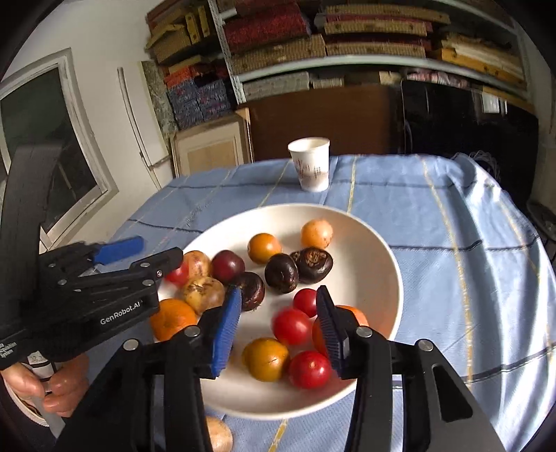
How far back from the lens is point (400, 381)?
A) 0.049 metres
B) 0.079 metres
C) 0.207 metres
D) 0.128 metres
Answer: D
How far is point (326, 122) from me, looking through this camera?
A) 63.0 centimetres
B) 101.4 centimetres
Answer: B
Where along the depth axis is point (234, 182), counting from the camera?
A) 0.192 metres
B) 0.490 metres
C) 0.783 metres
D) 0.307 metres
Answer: B
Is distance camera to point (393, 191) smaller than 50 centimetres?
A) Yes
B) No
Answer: A
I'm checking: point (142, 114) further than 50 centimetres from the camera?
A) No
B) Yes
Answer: B
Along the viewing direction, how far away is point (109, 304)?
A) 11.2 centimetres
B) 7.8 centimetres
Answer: B
